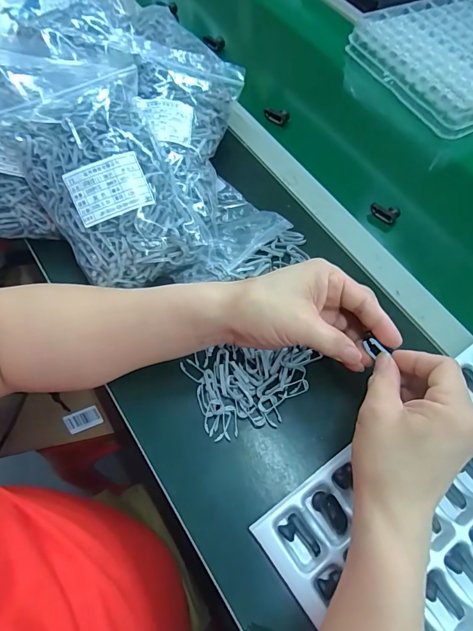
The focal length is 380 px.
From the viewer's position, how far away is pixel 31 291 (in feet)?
1.201

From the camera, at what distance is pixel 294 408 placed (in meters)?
0.360

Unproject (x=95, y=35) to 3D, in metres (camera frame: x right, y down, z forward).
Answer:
(-0.167, -0.335, 0.518)

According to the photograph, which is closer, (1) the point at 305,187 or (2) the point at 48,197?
(2) the point at 48,197

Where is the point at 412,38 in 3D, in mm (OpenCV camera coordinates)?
(273, -420, 604)

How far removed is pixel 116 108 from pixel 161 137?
5.7cm

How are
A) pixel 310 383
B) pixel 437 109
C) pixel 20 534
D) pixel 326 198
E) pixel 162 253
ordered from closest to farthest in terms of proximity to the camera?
pixel 20 534 → pixel 310 383 → pixel 162 253 → pixel 326 198 → pixel 437 109

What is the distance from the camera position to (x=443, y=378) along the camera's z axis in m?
0.246

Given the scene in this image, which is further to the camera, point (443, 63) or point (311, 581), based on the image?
point (443, 63)

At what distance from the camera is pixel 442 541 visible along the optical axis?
281mm

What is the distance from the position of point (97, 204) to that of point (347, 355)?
0.272 m

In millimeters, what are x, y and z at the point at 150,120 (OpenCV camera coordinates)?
(-90, -208, 449)

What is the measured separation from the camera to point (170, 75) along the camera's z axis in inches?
18.28

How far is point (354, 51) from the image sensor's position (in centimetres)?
64.7

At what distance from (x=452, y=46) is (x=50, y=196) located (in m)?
0.628

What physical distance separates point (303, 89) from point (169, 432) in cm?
108.9

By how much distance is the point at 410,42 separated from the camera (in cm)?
59.6

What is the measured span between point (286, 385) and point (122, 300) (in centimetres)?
16.7

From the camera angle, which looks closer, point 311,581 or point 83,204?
point 311,581

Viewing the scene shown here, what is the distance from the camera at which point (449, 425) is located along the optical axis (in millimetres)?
224

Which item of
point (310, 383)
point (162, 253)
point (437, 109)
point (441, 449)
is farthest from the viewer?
point (437, 109)

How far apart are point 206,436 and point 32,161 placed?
0.311 m

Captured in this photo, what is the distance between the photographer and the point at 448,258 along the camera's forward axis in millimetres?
832
